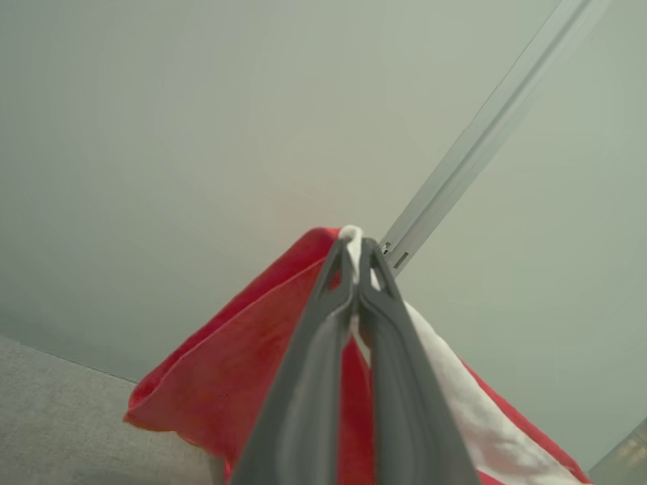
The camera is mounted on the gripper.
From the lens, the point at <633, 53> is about 47 cm away.
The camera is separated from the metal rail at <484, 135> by 48 cm.
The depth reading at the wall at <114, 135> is 41 cm.
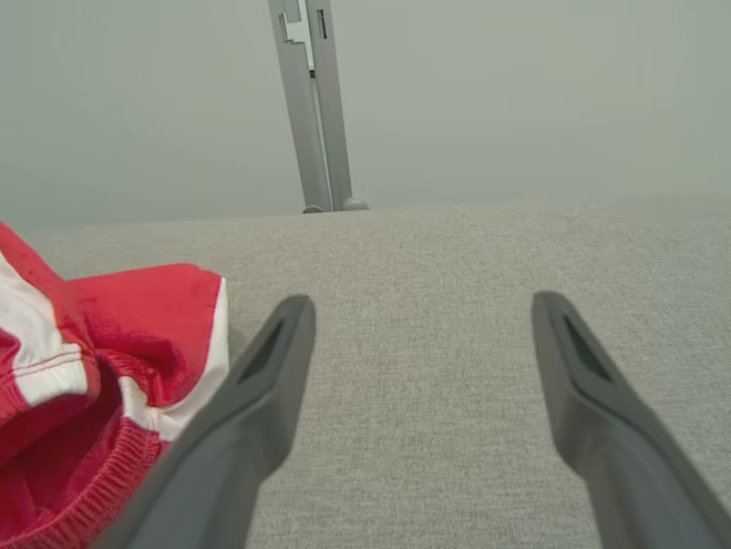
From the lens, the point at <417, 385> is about 28 cm away.
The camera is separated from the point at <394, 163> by 79 cm.
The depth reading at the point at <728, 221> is 41 cm.
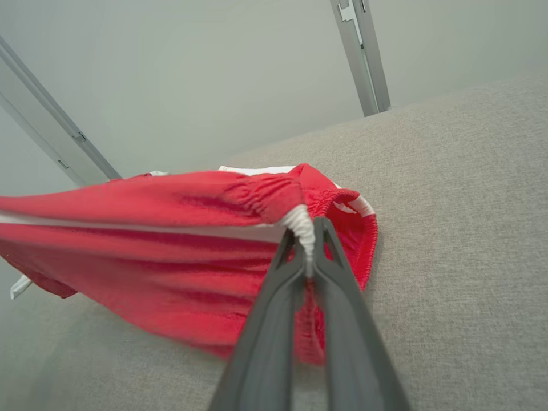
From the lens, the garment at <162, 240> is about 14 cm away.
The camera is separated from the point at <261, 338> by 6 cm.
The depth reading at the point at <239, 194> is 10 cm.
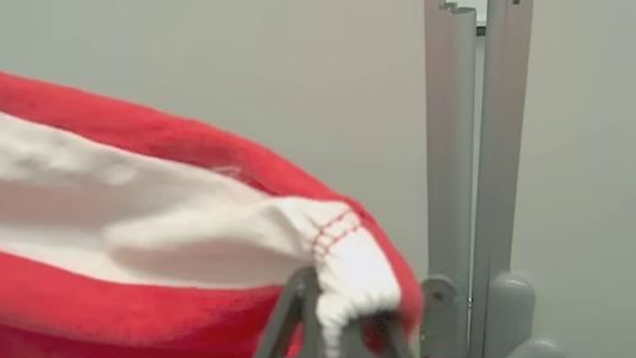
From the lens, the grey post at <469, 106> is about 46 cm away.
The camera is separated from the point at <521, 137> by 46 cm.
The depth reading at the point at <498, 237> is 50 cm.
